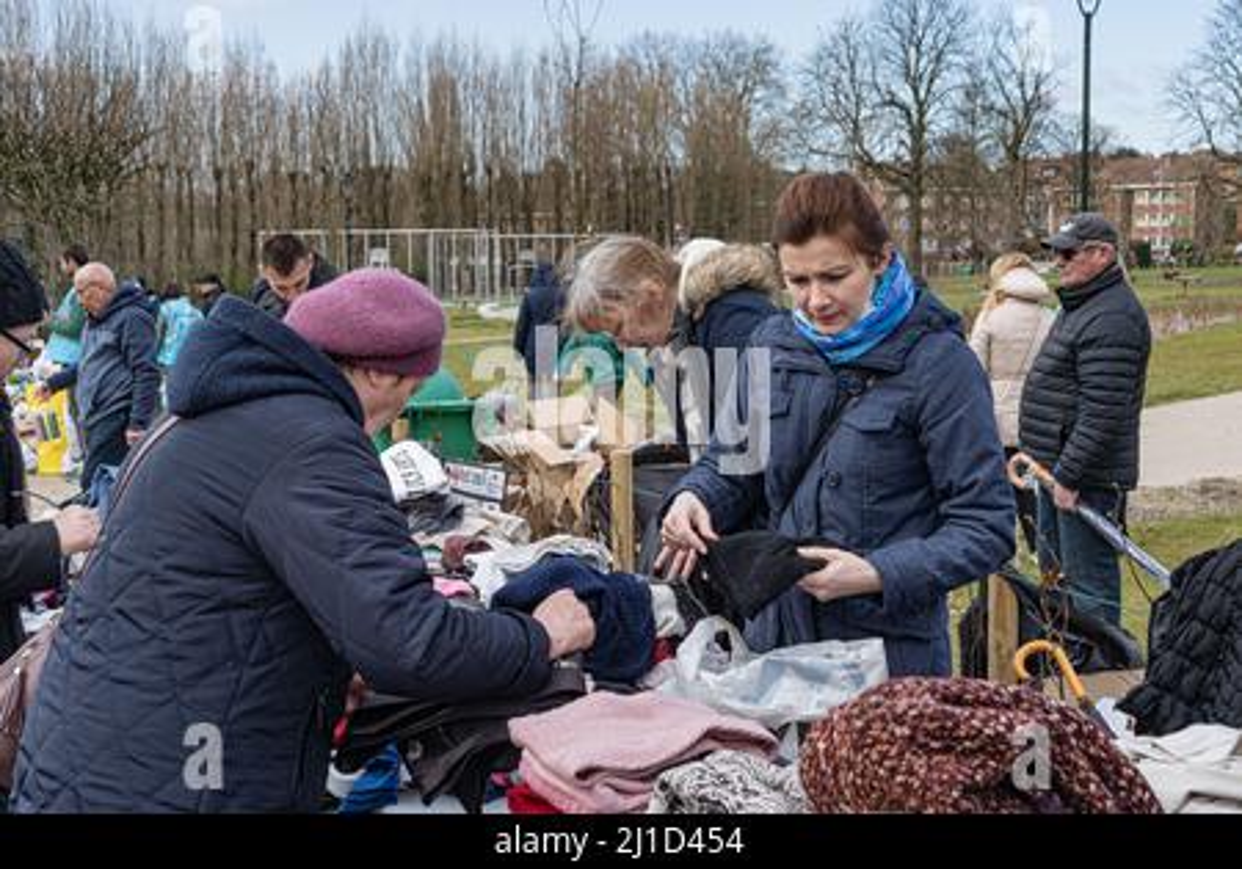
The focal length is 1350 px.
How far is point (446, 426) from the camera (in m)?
6.070
